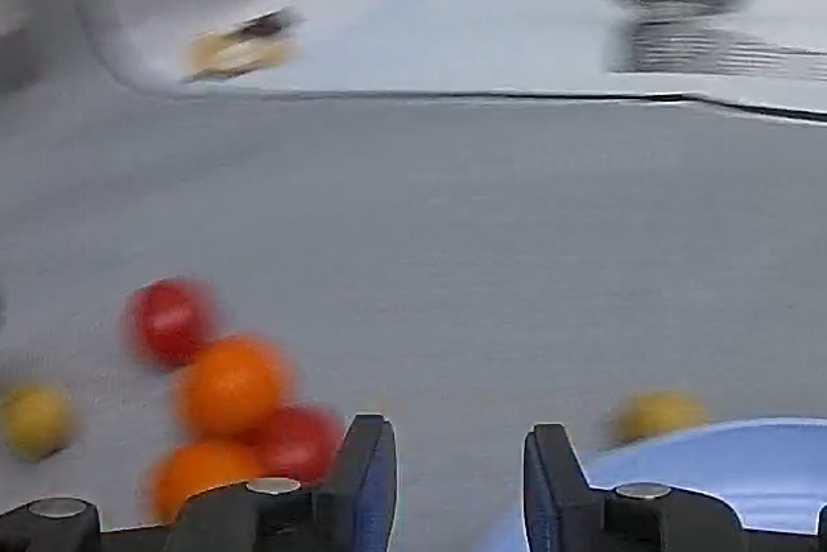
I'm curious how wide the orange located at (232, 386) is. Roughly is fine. about 39 mm
